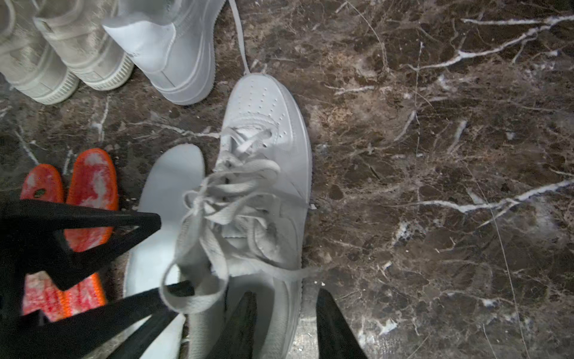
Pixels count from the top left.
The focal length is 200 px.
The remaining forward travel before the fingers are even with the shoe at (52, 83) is 27cm.
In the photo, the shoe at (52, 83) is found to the left of the gripper.
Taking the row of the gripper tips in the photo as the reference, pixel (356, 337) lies below it.
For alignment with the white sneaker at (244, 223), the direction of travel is left.
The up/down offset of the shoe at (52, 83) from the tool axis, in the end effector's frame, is 8cm up.
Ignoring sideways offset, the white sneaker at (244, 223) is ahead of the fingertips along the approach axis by 5cm.
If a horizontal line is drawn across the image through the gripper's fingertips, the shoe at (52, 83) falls above it.
